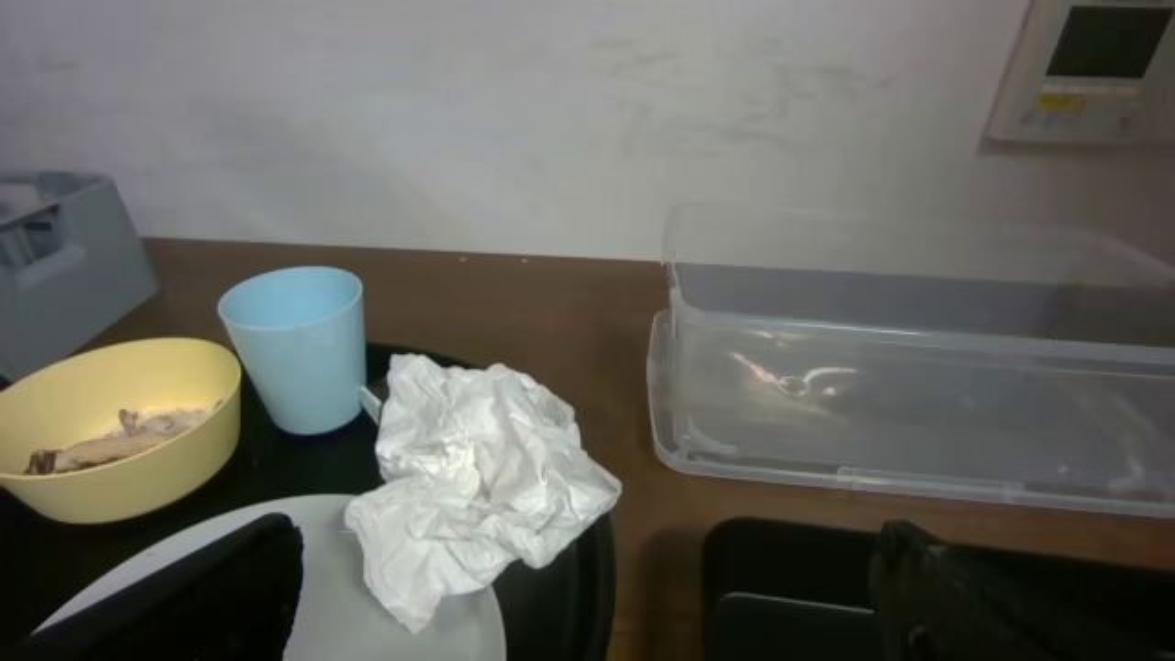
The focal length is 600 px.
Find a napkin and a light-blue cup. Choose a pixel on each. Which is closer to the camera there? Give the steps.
Napkin: at (496, 492), depth ~ 27.0 cm
Light-blue cup: at (290, 311), depth ~ 37.3 cm
Depths: 27.0 < 37.3
Closer: napkin
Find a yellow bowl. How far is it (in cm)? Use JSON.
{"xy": [153, 375], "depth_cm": 36.3}
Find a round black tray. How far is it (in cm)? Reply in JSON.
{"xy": [557, 599], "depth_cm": 26.5}
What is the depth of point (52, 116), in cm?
58.7
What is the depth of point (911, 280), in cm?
46.6
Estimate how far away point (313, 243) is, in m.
0.64
